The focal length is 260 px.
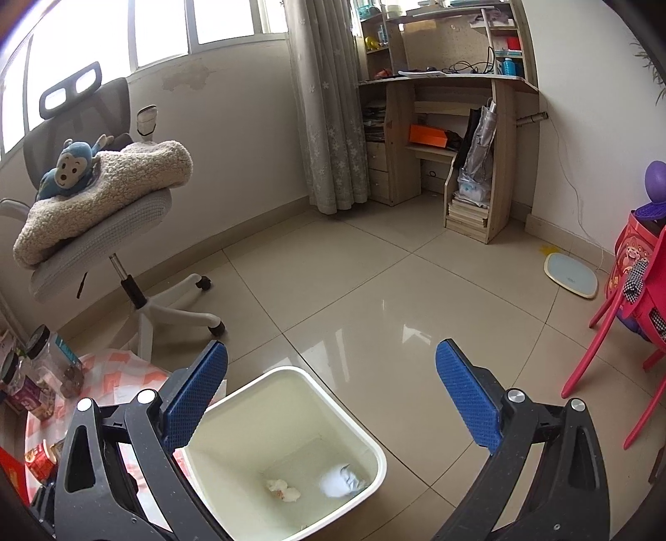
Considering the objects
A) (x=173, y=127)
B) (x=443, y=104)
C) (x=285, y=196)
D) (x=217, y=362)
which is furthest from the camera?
(x=285, y=196)

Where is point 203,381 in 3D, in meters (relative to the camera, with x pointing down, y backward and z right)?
(0.042, -0.082, -0.049)

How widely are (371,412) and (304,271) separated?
0.62 m

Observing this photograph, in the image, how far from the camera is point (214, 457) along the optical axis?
29.8 cm

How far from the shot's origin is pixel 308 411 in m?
0.39

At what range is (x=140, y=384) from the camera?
0.35m

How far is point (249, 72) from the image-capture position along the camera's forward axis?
3.148 feet

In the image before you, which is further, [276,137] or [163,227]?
[276,137]

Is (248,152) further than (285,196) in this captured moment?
No

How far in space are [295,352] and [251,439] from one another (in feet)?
1.17

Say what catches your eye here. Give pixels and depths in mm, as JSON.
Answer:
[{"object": "smaller whitish scrap", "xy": [283, 489], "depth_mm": 370}]

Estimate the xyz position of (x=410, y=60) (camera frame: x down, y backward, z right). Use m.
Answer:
(-1.303, -1.122, 0.476)

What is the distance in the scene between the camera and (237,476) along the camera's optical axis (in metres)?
0.32

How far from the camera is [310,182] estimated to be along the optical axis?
129.4cm

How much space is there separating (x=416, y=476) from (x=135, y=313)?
3.100ft

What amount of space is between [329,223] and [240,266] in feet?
1.64

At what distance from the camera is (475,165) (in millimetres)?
812

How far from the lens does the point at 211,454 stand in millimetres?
294
